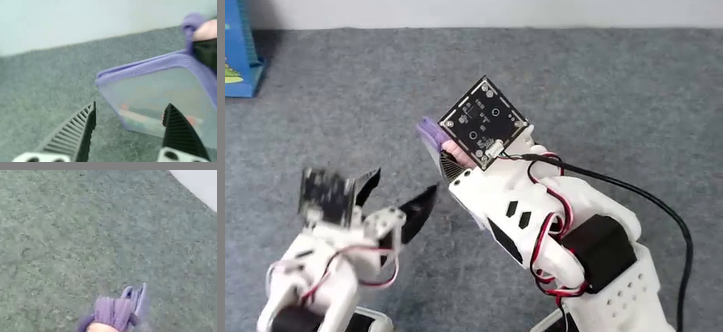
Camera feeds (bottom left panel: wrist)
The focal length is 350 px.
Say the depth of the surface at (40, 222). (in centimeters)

45.3 centimeters

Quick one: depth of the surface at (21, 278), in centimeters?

39.7 centimeters

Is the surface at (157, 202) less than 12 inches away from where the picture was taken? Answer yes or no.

No

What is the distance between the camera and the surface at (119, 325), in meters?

0.107 meters

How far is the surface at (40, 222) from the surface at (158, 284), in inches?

6.5 inches

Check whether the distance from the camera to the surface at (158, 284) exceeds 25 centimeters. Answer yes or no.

Yes

